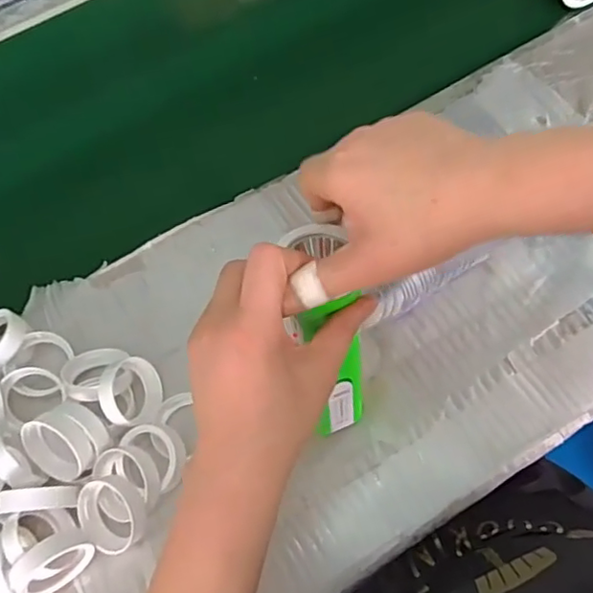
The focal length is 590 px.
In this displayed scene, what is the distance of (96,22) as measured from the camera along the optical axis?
2.492 feet

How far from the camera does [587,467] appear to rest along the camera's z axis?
1081 mm

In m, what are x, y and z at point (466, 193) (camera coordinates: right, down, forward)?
(0.080, -0.048, 0.271)

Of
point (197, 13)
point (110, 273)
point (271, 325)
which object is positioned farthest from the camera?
point (197, 13)

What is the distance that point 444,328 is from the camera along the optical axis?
0.48 meters

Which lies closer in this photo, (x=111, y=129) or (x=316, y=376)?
(x=316, y=376)

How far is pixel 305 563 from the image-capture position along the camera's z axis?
405 mm

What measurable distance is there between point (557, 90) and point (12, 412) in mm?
573

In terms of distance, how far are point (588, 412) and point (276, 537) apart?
0.25m

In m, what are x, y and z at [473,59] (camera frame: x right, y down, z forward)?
(0.237, -0.312, 0.778)

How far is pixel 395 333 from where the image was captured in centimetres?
48.4

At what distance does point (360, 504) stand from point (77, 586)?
0.689ft

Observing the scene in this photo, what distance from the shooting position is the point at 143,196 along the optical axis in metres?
0.88

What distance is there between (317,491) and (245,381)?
169 millimetres

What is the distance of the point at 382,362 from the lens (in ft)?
1.56

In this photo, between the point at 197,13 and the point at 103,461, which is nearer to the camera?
the point at 103,461

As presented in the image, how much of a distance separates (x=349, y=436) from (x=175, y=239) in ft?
0.80

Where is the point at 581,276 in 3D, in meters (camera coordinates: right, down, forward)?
(0.243, -0.016, 0.481)

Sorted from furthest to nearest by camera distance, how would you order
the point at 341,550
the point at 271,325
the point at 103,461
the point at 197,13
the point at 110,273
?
the point at 197,13, the point at 110,273, the point at 103,461, the point at 341,550, the point at 271,325

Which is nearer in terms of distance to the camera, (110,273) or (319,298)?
(319,298)

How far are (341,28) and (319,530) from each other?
0.67 metres

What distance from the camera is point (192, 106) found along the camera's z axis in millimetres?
860

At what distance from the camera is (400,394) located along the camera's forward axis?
454 millimetres
